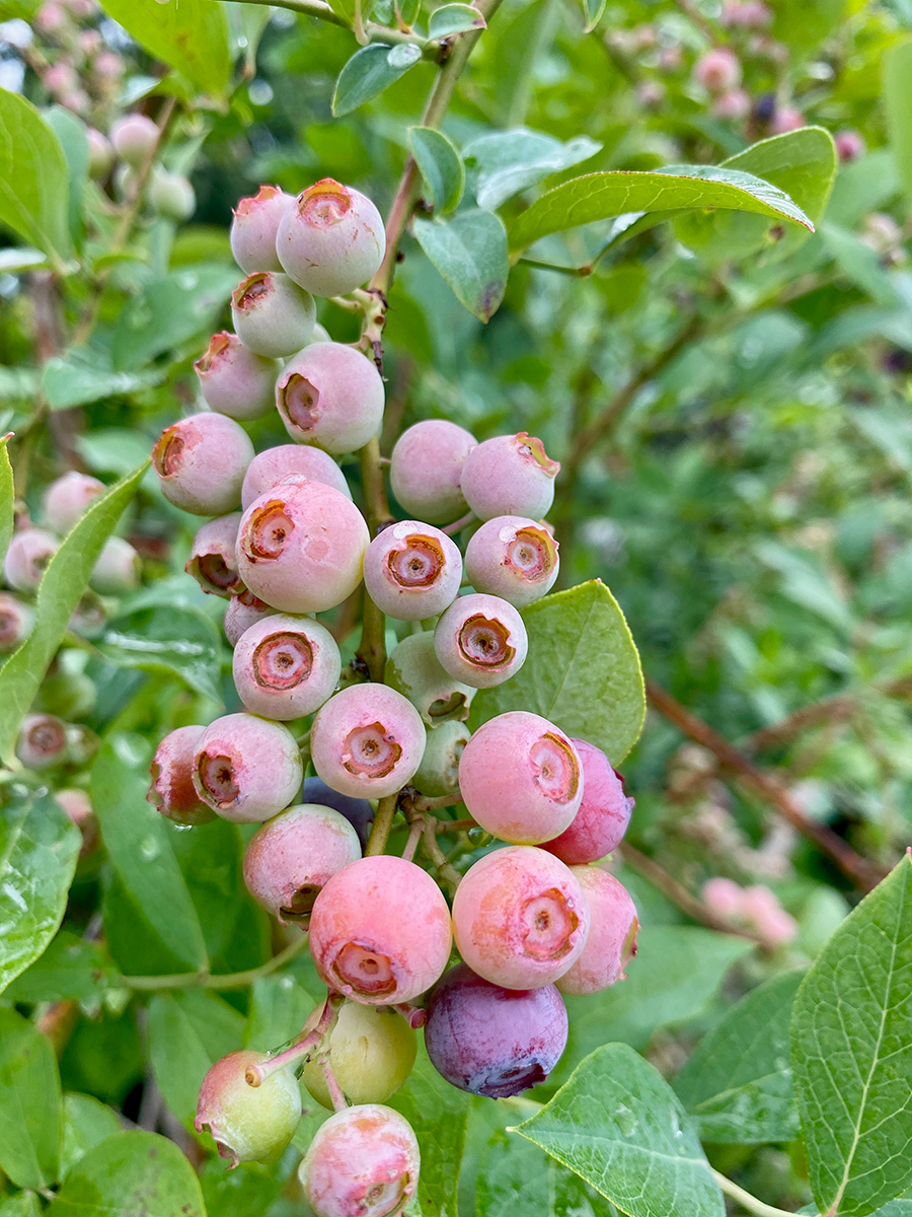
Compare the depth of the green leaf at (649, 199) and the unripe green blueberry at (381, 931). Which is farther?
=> The green leaf.
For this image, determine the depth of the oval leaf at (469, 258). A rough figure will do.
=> 5 inches.
